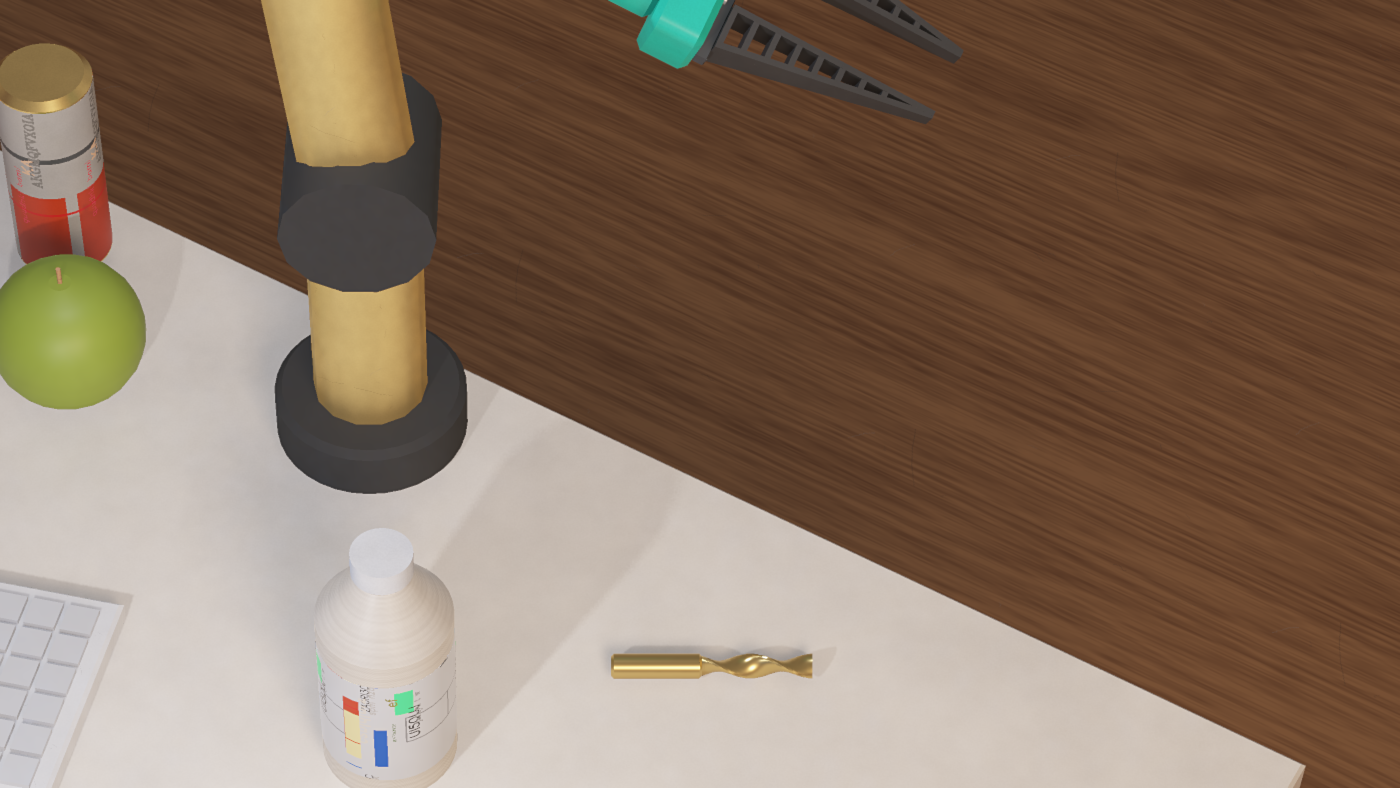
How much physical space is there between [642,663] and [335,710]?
17.0cm

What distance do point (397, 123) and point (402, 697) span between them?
27.7cm

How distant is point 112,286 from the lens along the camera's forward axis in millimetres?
1909

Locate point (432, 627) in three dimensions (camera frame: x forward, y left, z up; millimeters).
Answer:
(1713, 127, -111)

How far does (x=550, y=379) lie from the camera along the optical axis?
3072 mm

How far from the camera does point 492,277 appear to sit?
314.8cm

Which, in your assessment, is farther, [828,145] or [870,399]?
[828,145]

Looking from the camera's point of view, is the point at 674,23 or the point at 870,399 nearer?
the point at 674,23

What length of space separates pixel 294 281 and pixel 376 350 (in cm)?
129.7

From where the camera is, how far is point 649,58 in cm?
333.8

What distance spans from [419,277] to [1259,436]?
4.478 feet

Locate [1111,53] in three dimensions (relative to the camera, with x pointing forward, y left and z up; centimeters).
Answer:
(336.5, -38.3, 31.7)

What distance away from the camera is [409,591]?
1.703 meters

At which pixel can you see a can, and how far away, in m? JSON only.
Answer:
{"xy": [53, 154], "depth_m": 1.932}

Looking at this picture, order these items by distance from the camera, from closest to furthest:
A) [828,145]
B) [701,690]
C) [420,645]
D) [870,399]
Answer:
[420,645], [701,690], [870,399], [828,145]

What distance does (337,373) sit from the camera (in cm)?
187.3

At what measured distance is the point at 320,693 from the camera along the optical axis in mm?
1758

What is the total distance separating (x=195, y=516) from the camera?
6.227 feet
